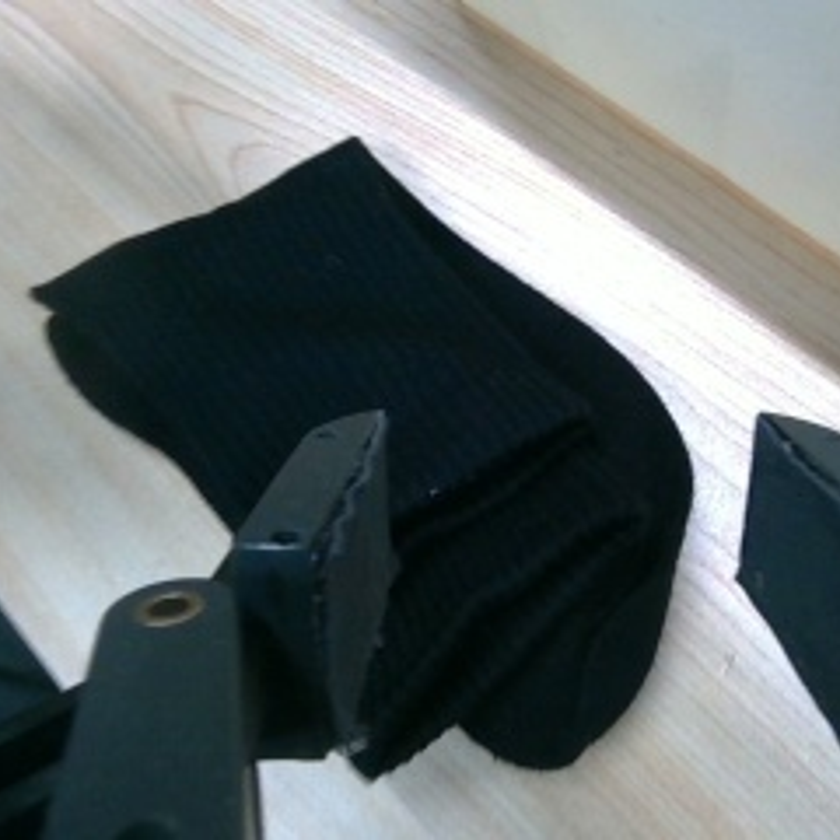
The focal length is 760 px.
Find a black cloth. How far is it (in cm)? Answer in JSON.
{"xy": [306, 306], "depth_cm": 18.0}
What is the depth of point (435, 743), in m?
0.162
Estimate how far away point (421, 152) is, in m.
0.205
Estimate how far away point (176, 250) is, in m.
0.191
